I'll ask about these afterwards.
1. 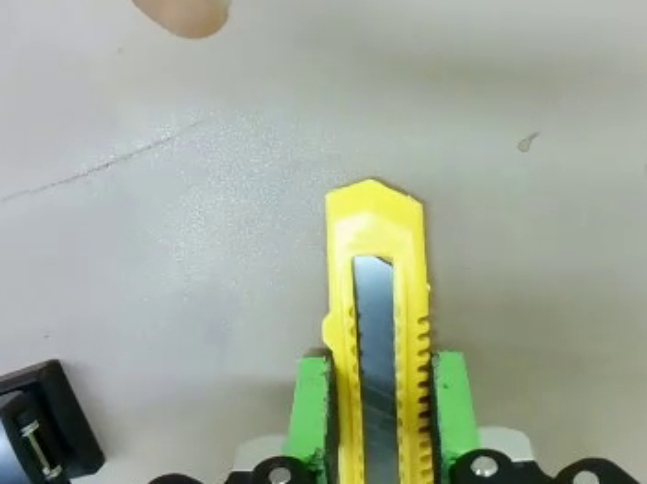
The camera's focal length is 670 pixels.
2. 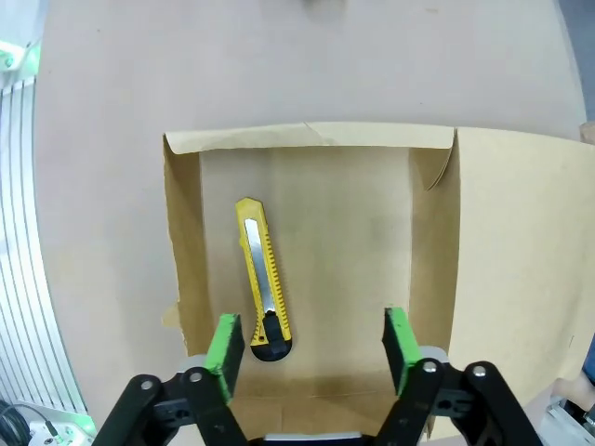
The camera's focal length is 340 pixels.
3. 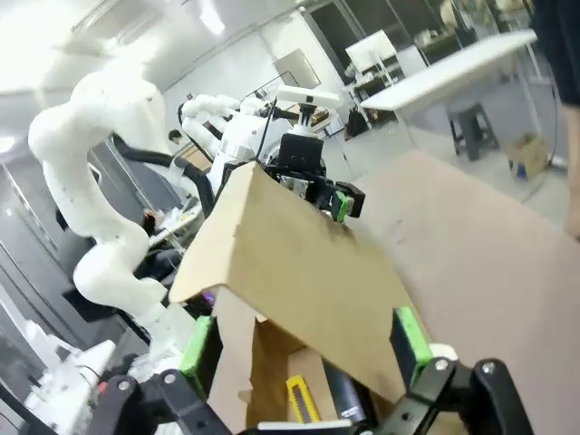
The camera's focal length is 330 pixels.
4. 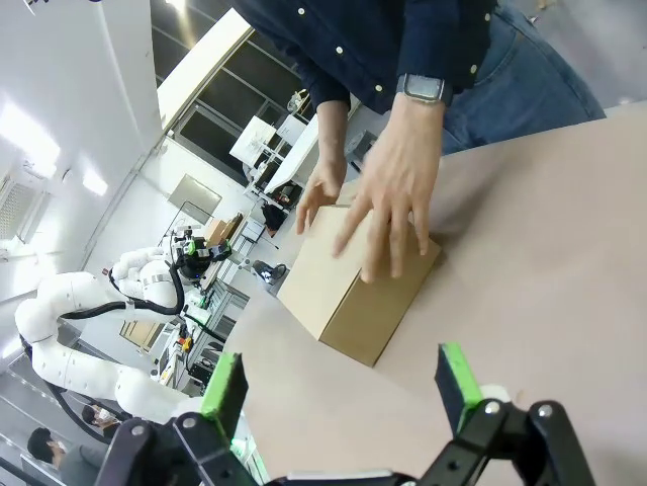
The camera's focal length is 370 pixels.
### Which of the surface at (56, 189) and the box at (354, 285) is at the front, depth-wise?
box at (354, 285)

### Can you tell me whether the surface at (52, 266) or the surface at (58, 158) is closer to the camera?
surface at (58, 158)

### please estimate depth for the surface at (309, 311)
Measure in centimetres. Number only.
49.9

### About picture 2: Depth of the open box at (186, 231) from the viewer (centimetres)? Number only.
23.2

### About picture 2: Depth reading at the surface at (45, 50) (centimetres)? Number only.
25.3

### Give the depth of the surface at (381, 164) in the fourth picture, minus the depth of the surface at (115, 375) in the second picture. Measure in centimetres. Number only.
9.6

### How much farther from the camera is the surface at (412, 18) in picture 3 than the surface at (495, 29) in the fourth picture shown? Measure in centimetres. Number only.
476.1

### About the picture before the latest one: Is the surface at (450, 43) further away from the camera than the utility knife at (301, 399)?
yep

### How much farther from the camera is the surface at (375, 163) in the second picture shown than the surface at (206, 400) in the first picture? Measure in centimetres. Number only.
10.8

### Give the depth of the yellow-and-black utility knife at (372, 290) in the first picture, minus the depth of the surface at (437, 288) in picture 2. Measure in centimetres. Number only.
-8.1

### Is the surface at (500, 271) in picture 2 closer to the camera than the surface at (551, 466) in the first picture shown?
nope

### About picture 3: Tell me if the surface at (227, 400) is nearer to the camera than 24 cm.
nope

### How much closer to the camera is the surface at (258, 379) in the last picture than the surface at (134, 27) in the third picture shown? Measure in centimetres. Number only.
177.5

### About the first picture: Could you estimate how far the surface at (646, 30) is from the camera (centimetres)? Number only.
14.8

